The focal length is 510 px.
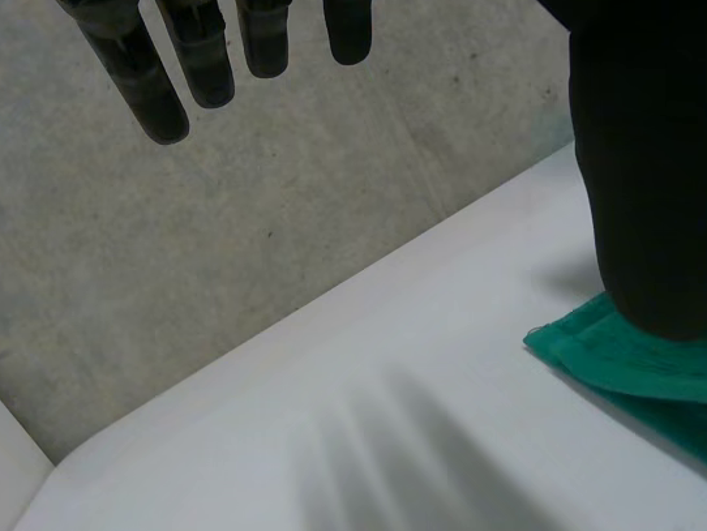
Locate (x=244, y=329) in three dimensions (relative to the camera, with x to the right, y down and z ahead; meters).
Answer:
(-0.135, 0.079, 0.643)

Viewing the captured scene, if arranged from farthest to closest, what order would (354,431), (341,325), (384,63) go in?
(384,63) → (341,325) → (354,431)

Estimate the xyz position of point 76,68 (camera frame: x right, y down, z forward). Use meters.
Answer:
(-0.305, -0.217, 0.562)

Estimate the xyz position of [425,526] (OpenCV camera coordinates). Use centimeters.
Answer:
(3.1, 11.0, 21.8)

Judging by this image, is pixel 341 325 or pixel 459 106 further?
pixel 459 106

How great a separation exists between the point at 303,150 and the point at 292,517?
0.447 metres

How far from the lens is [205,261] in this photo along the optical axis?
621 millimetres

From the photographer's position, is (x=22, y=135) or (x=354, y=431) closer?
(x=354, y=431)

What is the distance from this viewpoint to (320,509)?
10.58 inches

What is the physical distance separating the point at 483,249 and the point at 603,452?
1.025 feet

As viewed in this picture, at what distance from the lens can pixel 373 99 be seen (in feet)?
2.085

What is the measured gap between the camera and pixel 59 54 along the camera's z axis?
55.6 centimetres

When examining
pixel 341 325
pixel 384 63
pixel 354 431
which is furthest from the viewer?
pixel 384 63

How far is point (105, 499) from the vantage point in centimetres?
43.4

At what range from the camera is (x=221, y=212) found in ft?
2.024

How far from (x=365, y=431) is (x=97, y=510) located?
0.259m

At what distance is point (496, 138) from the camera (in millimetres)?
678

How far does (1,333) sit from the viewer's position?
587 millimetres

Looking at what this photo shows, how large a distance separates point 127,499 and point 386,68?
0.533 metres

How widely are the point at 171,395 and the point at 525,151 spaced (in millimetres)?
546

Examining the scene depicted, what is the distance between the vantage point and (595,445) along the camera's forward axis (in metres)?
0.212

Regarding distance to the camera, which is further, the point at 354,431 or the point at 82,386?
the point at 82,386

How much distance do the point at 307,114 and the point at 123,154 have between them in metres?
0.217
